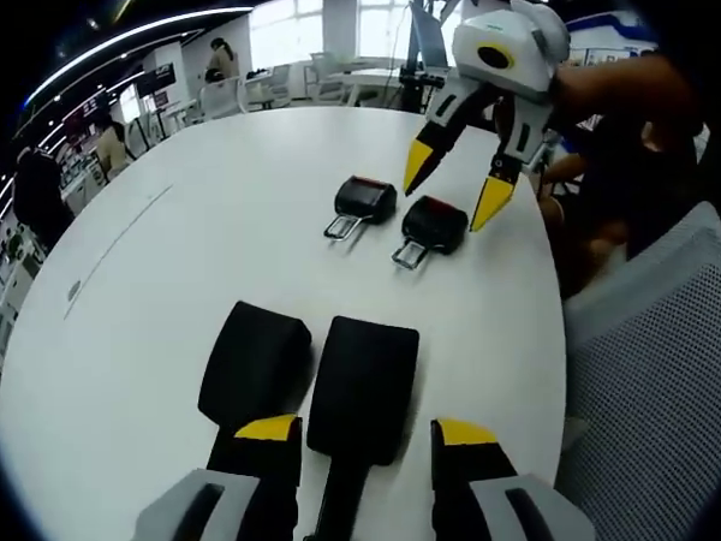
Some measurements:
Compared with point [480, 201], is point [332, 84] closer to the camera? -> no
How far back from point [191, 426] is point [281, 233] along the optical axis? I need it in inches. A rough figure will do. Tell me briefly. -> About 4 in.
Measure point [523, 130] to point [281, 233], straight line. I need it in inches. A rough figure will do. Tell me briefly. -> Estimated: 9 in.
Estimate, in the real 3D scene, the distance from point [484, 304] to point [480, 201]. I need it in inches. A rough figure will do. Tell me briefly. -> Estimated: 3 in.
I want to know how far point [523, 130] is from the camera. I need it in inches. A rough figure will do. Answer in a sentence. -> Its depth is about 6 in.
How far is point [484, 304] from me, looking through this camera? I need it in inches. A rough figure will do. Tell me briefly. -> About 7 in from the camera.
